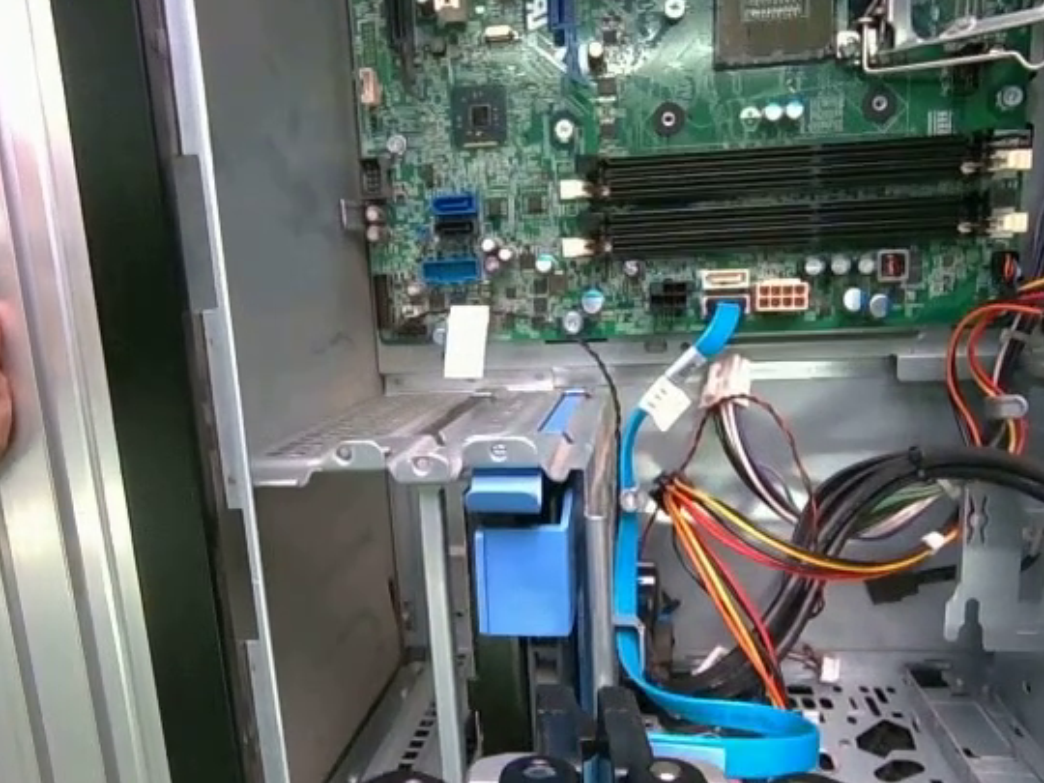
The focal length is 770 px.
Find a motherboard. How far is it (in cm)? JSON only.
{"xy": [617, 144], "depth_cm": 29.6}
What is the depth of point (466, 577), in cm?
19.2
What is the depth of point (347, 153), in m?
0.30
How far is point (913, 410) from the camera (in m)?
0.31
